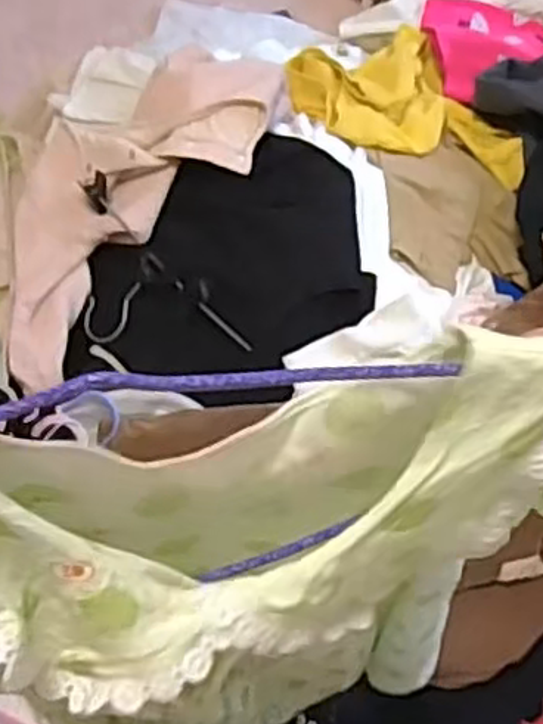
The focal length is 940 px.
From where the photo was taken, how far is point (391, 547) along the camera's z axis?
1.079 ft

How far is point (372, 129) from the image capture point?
1010mm

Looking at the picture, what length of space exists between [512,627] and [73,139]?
2.134ft

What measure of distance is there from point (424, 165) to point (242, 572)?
29.65 inches

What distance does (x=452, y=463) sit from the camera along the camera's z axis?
301 mm

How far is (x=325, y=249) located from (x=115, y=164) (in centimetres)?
24.7

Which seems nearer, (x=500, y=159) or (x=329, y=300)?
(x=329, y=300)

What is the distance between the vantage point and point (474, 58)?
3.952ft

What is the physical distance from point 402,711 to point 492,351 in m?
0.71

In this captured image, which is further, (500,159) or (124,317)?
(500,159)

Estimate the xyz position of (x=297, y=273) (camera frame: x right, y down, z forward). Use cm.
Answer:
(2.4, -8.4, 87.0)

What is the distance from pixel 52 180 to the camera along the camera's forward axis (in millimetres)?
992

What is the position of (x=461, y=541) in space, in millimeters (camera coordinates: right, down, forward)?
(68, 63, 341)

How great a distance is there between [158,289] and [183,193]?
109mm

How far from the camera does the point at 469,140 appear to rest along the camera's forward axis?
3.468 ft

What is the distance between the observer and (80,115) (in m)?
1.02

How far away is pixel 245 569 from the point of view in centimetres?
34.2

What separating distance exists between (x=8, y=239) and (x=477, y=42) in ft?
2.18

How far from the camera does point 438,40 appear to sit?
1201 millimetres

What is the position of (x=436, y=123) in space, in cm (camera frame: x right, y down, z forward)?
(19.3, -28.2, 107.6)
